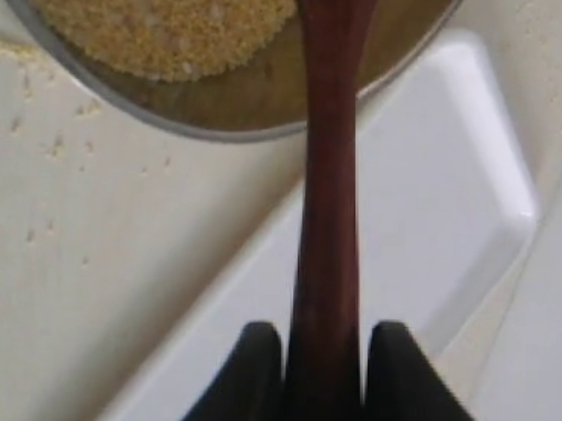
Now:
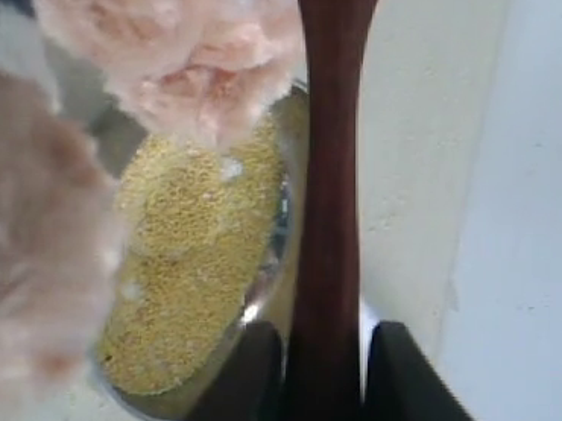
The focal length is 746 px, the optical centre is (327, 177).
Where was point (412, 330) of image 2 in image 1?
[538, 140]
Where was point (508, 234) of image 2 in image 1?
out of view
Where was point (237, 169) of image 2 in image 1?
out of view
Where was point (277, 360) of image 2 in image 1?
on the gripper
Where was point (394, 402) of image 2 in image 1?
on the gripper
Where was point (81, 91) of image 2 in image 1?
out of view
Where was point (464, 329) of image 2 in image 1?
out of view
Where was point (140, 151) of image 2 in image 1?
out of view
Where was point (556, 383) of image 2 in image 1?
out of view
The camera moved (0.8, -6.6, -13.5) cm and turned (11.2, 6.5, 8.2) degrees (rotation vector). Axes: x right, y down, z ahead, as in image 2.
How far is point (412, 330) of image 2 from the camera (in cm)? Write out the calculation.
Same point in image 1: (538, 140)
Lens distortion: small
Corrected for the turn = (538, 140) rotated by (-11.2, -6.5, -8.2) degrees = (453, 262)
Disparity in y = 262 − 330 = -68 px
Pixels from centre = 262 − 177 = 85 px
Depth = (focal length × move down − pixels from centre × move ahead) ÷ disparity = (746 × (-6.6) − 85 × (-13.5)) ÷ (-68) = (-4923.6 − (-1147.5)) ÷ (-68) = -3776.1 ÷ (-68) = 55.5 cm
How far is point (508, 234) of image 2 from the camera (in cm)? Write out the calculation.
Same point in image 1: out of view, so can't triangulate
Depth ≈ 56.2 cm
